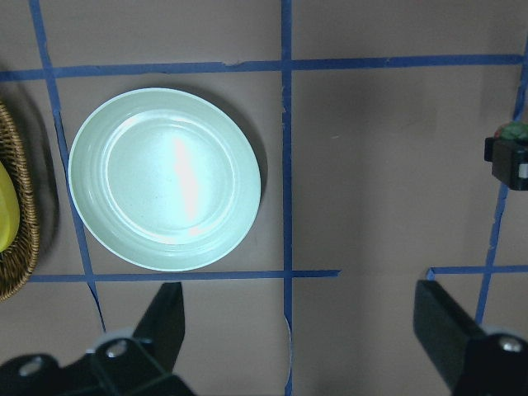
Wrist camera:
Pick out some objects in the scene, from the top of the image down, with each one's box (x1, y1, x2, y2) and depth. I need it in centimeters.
1. light green plate: [68, 88, 261, 271], 41.4 cm
2. brown wicker basket: [0, 101, 40, 301], 43.2 cm
3. yellow fruit: [0, 163, 20, 252], 39.4 cm

